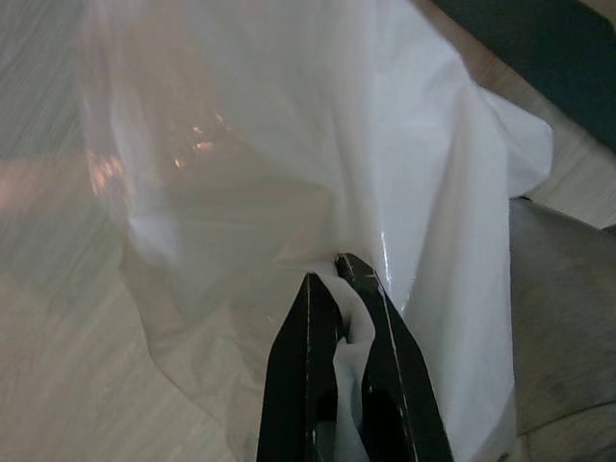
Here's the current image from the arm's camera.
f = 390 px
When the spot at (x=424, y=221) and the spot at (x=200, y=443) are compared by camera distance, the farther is the spot at (x=200, y=443).
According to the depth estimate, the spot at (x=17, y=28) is 60.6 cm from the camera.
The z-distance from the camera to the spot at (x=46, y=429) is 65.9 cm.
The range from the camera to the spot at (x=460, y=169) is 12.1 cm.
